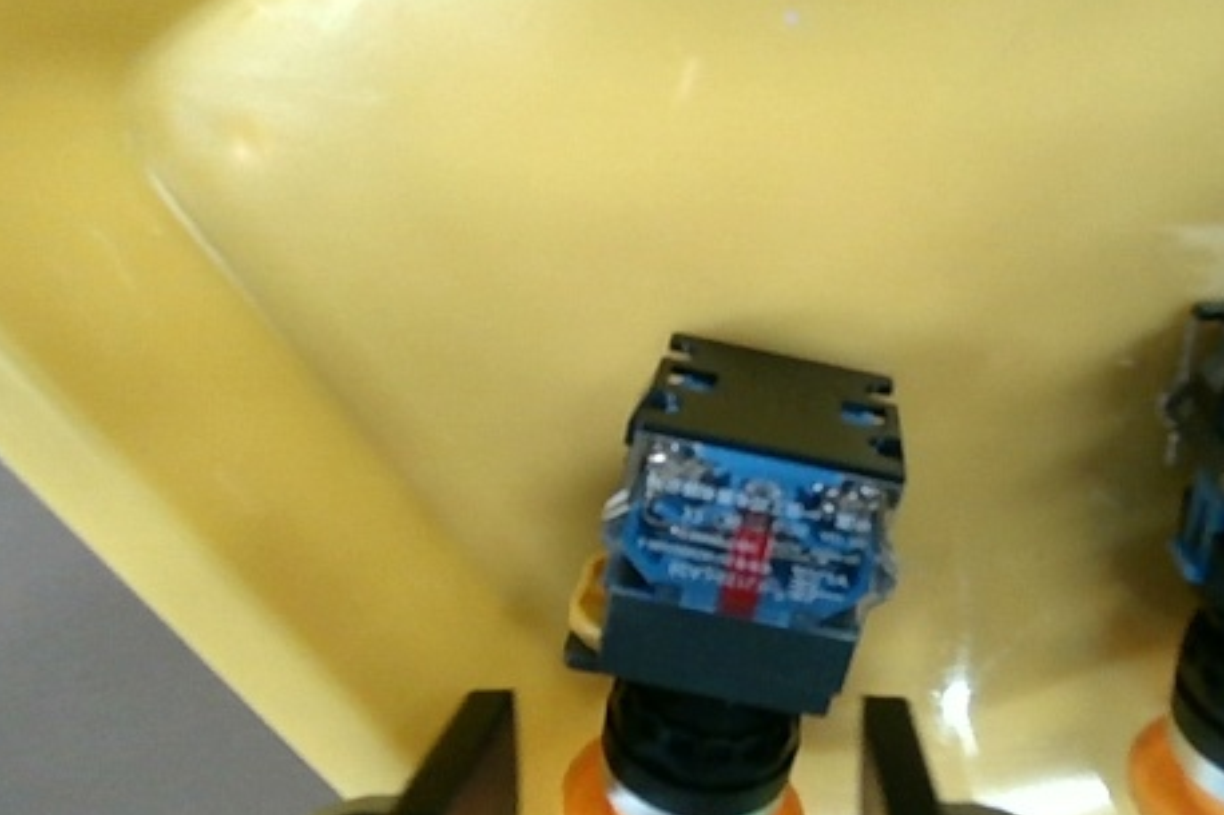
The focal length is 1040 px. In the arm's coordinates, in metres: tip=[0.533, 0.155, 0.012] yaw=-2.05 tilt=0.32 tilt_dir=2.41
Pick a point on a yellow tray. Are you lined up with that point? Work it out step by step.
Yellow tray: pixel (410, 134)
Going straight down, the gripper lands at: (694, 752)
Offset right in the image ≈ -0.035 m
Offset up in the image ≈ 0.096 m
Image right, in the arm's axes = (cos(yaw), sin(yaw)) = (cos(-2.05), sin(-2.05)) = (-0.461, -0.887)
Image up, in the arm's axes = (-sin(yaw), cos(yaw)) = (0.887, -0.461)
Move = offset right × image right + offset up × image up = -0.035 × (-0.461, -0.887) + 0.096 × (0.887, -0.461) = (0.101, -0.013) m
New position = tip + move = (0.533, 0.155) + (0.101, -0.013) = (0.634, 0.142) m
Length of the move = √(0.101² + (-0.013)²) = 0.102 m
Lined up (within 0.02 m)? 0.102 ≥ 0.02, so no
